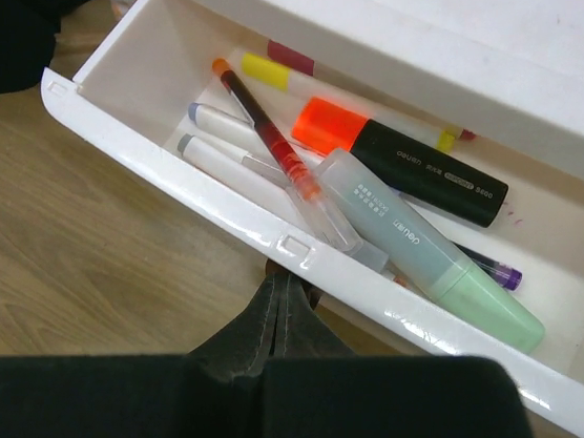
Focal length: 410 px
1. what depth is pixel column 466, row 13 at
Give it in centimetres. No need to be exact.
About 14 centimetres.
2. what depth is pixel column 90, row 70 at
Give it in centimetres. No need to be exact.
About 17 centimetres.
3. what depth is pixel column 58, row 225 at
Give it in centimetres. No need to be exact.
About 41 centimetres.
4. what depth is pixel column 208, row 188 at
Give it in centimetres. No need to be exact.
About 15 centimetres.
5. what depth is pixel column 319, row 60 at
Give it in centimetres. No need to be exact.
About 16 centimetres.
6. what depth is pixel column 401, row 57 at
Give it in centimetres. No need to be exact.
About 14 centimetres.
